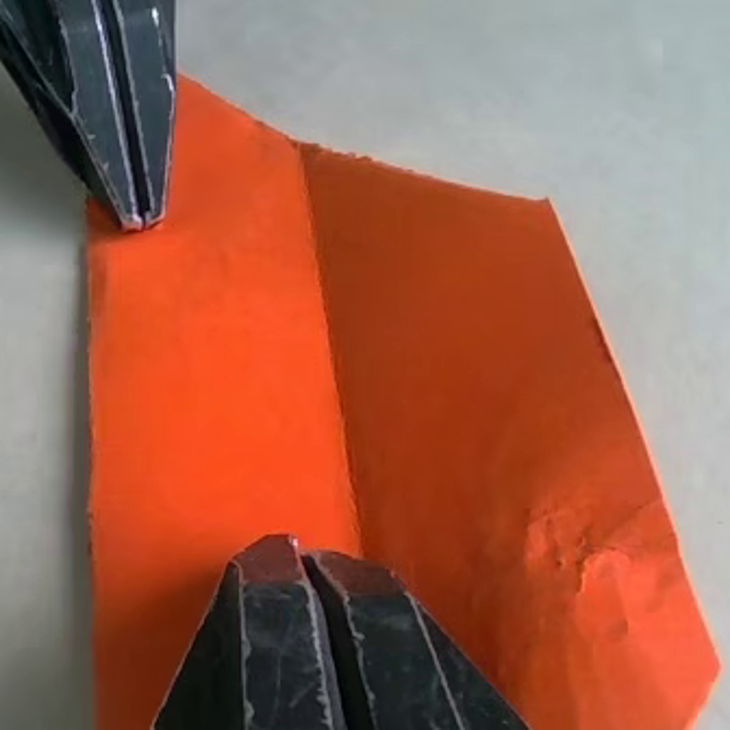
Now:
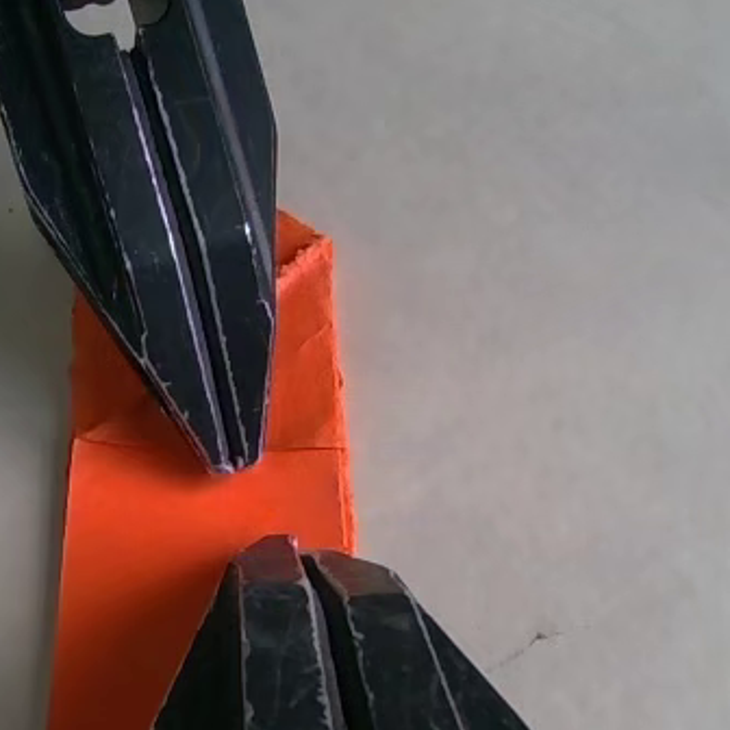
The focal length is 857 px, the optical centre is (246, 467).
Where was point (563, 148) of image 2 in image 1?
[506, 66]
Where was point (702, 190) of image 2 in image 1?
[622, 100]
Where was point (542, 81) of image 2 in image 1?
[486, 13]
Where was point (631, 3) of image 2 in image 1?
out of view
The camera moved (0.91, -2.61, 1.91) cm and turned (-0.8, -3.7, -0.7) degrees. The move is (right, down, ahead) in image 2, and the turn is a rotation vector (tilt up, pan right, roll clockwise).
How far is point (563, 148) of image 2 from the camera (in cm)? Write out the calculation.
Same point in image 1: (506, 66)
Lens distortion: small
With the camera's turn undone = (506, 66) rotated by (0.8, 3.7, 0.7) degrees = (575, 46)
Disparity in y = 46 - 148 = -102 px
Pixels from centre = 46 - 467 = -421 px
Depth = (focal length * move down - pixels from centre * move ahead) / disparity = (857 * (-2.61) - (-421) * 1.91) / (-102) = (-2236.77 - (-804.11)) / (-102) = -1432.66 / (-102) = 14.0 cm
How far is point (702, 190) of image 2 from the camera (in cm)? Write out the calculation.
Same point in image 1: (622, 100)
Lens distortion: small
With the camera's turn undone = (622, 100) rotated by (0.8, 3.7, 0.7) degrees = (697, 79)
Disparity in y = 79 - 190 = -111 px
Pixels from centre = 79 - 467 = -388 px
Depth = (focal length * move down - pixels from centre * move ahead) / disparity = (857 * (-2.61) - (-388) * 1.91) / (-111) = (-2236.77 - (-741.08)) / (-111) = -1495.69 / (-111) = 13.5 cm
